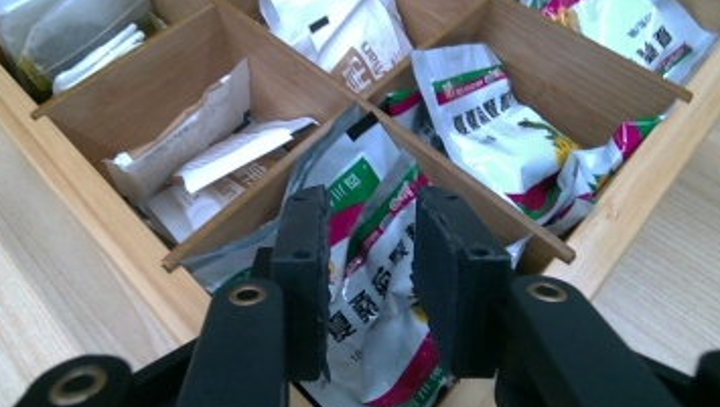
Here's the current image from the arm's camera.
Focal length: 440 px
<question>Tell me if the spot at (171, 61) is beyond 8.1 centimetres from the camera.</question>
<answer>yes</answer>
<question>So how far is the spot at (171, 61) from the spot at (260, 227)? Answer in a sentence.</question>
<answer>Measured in 3D, the distance from the spot at (171, 61) to the spot at (260, 227) is 7.5 centimetres.</answer>
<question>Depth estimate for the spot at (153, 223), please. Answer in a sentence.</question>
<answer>The range from the camera to the spot at (153, 223) is 17.2 centimetres.</answer>
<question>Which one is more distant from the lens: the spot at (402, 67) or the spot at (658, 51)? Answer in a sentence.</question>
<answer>In terms of distance to the camera, between the spot at (402, 67) and the spot at (658, 51) the larger belongs to the spot at (658, 51).</answer>
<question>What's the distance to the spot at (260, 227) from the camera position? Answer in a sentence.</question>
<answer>The distance between the lens and the spot at (260, 227) is 12.4 centimetres.</answer>
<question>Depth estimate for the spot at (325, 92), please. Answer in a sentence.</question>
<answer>From where the picture was taken, the spot at (325, 92) is about 13.9 centimetres away.</answer>
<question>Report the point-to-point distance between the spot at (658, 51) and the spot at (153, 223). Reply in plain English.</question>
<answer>Straight-line distance, the spot at (658, 51) to the spot at (153, 223): 20.7 centimetres.</answer>
